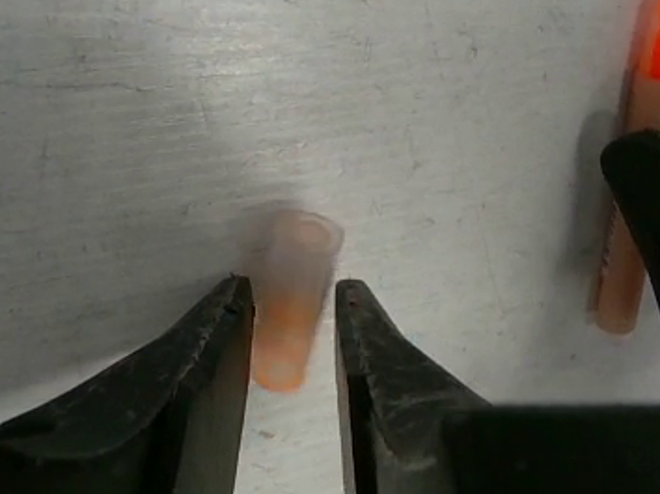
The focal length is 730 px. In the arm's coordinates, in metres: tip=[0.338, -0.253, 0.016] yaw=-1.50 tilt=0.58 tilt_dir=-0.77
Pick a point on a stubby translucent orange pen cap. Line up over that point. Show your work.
Stubby translucent orange pen cap: at (295, 276)
Going straight down, the gripper lands at: (281, 283)
Gap right in the image ≈ 0.003 m
Gap up in the image ≈ 0.001 m
Image right, in the arm's axes = (cos(yaw), sin(yaw)) = (cos(-1.50), sin(-1.50)) = (0.071, -0.997)
Image up, in the arm's axes = (-sin(yaw), cos(yaw)) = (0.997, 0.071)
Move = gap right * image right + gap up * image up = 0.003 * (0.071, -0.997) + 0.001 * (0.997, 0.071) = (0.001, -0.003) m
New position = tip + move = (0.338, -0.253) + (0.001, -0.003) = (0.339, -0.256) m
Distance to move = sqrt(0.001^2 + (-0.003)^2) = 0.003 m
Lined up to begin with (within 0.02 m)? 0.003 < 0.02, so yes
